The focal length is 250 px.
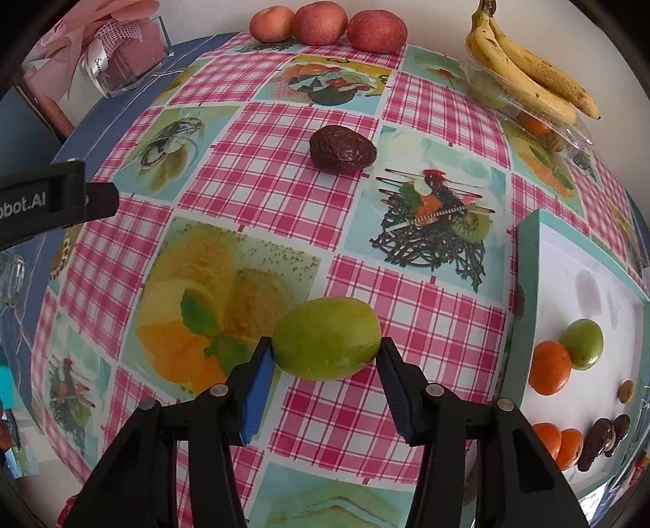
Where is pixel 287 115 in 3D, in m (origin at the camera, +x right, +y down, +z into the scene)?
(-0.032, -0.141, 0.180)

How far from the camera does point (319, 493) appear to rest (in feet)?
0.356

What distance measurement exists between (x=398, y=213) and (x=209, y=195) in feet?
0.440

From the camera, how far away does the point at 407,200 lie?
157mm

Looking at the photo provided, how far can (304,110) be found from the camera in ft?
0.592

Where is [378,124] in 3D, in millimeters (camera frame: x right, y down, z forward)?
(45, -128, 173)

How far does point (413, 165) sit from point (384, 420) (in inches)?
6.81

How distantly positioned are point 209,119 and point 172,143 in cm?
4.3

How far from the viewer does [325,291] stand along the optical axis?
0.467 ft

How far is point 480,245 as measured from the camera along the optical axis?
0.148 metres

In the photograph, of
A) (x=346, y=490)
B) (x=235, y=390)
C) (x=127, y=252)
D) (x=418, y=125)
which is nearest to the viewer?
(x=235, y=390)

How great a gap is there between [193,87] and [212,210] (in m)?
0.208

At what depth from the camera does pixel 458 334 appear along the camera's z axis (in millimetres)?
134

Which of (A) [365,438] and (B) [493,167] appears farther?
(B) [493,167]

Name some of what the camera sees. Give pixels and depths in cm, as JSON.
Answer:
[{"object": "green fruit", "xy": [327, 337], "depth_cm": 10.0}, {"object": "tray", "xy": [524, 284], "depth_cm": 12.5}]

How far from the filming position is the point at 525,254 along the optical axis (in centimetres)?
13.2

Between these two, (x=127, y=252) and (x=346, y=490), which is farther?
(x=127, y=252)

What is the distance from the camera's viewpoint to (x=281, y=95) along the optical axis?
0.614 ft
